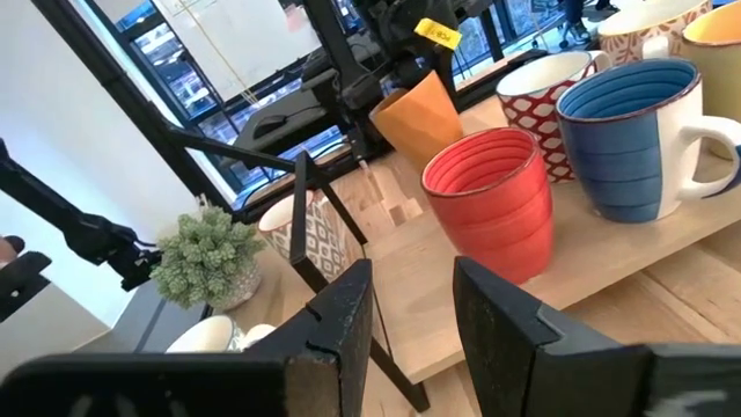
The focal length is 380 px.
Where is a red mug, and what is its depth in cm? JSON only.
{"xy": [511, 196], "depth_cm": 24.6}
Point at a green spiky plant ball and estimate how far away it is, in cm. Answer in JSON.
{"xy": [210, 253], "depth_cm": 48.7}
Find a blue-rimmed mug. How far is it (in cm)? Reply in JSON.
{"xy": [633, 123], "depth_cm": 23.4}
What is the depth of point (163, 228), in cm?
326.4
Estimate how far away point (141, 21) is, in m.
3.017
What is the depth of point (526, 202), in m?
0.252
